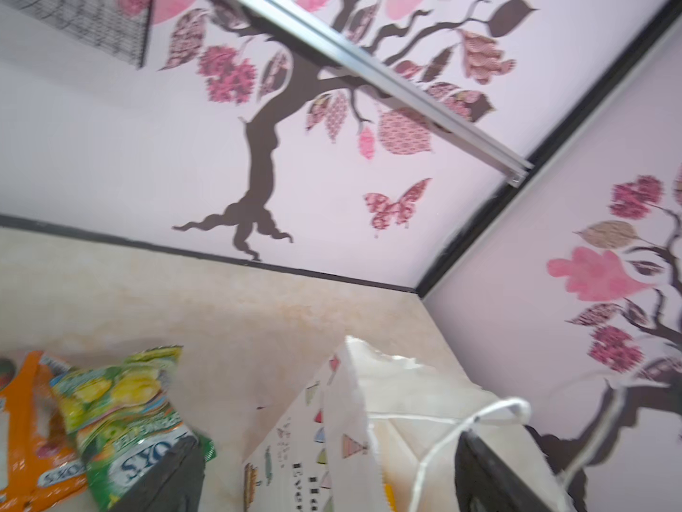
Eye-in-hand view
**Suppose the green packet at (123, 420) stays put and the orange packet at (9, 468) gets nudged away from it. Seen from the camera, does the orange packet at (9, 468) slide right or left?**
left

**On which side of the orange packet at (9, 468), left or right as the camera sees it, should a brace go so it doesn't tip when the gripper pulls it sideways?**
right

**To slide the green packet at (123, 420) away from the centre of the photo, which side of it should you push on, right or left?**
right

